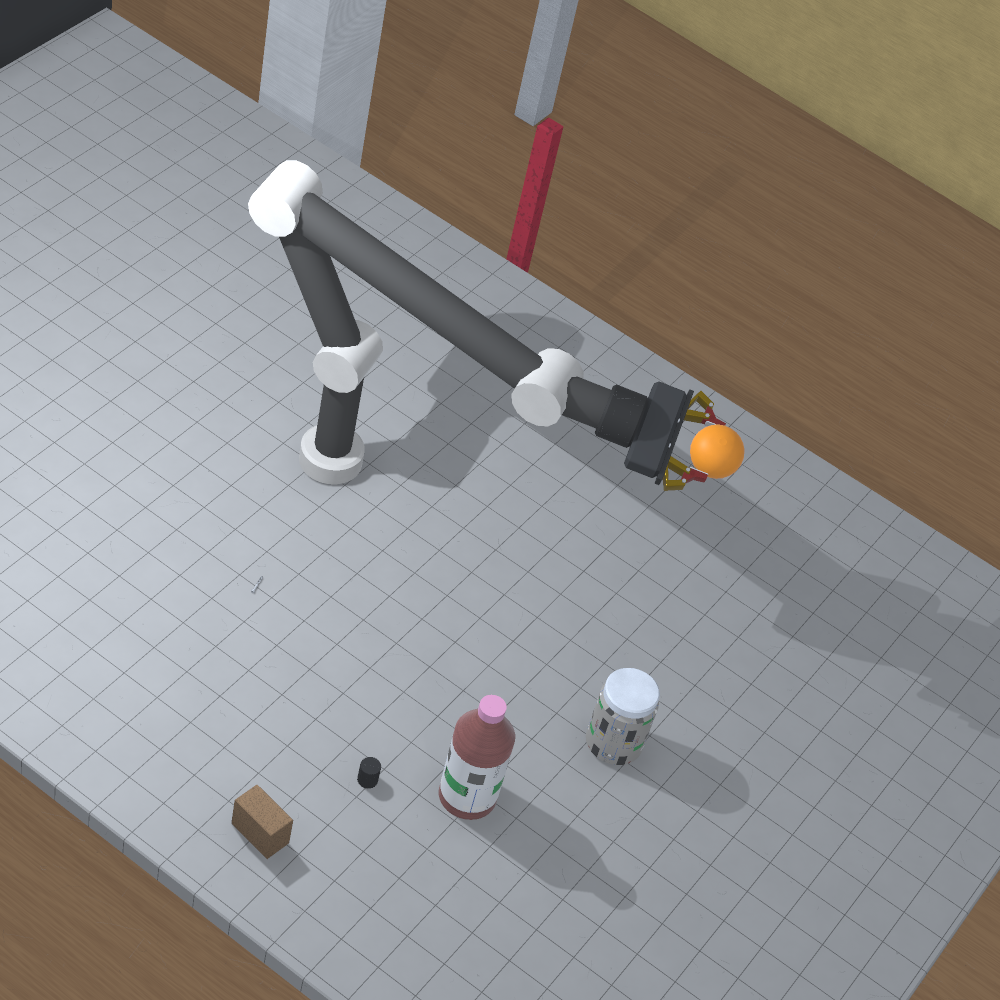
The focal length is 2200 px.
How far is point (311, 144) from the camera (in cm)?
326.7
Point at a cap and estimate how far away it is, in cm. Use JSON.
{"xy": [369, 772], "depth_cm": 251.3}
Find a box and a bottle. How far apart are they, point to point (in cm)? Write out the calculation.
Box: at (262, 821), depth ≈ 242.2 cm
Bottle: at (477, 760), depth ≈ 244.1 cm
Difference in the image plane ≈ 24.5 cm
Depth difference = 244.1 - 242.2 = 1.9 cm
Distance = √(difference in the image plane² + depth difference²) = √(24.5² + 1.9²) = 24.6 cm
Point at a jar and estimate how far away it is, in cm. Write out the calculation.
Pixel: (623, 716)
Edges: (607, 762), (639, 670)
Apparent size = √((639 - 607)² + (762 - 670)²) = 97 px
Actual size ≈ 12.1 cm
Depth = focal length · actual size / apparent size = 2200 · 12.1 / 97 = 274.4 cm
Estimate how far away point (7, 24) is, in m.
3.214
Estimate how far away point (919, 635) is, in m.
2.832
